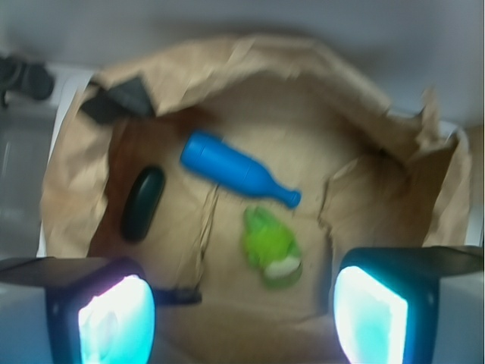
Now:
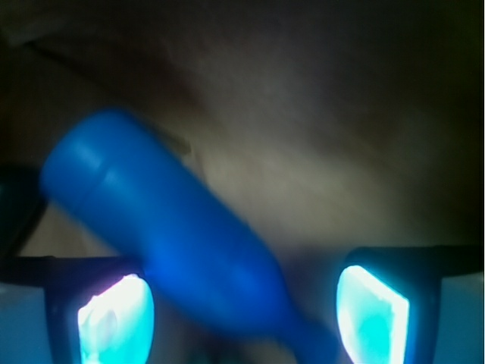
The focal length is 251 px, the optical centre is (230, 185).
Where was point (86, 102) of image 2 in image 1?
[167, 129]
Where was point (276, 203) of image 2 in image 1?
[258, 146]
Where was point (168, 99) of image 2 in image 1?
[201, 118]
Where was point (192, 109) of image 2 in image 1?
[212, 119]
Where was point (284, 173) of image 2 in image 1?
[257, 132]
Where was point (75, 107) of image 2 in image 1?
[163, 133]
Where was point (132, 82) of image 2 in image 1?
[183, 115]
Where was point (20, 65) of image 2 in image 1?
[129, 122]
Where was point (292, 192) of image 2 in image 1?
[263, 139]
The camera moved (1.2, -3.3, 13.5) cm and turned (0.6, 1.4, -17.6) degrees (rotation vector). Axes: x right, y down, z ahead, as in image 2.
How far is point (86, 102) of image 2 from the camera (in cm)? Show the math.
Same point in image 1: (167, 129)
Lens distortion: too large to triangulate
Depth ≈ 9.8 cm
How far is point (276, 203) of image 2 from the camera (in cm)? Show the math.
Same point in image 1: (258, 146)
Lens distortion: small
Without the rotation = (258, 146) rotated by (-0.6, -1.4, 17.6) degrees = (262, 158)
Disparity in y = 158 - 203 = -45 px
Pixels from centre = 158 - 185 = -27 px
Depth = (focal length · move down - pixels from centre · move ahead) / disparity = (251 · (-3.3) - (-27) · 13.5) / (-45) = (-828.3 - (-364.5)) / (-45) = -463.8 / (-45) = 10.3 cm
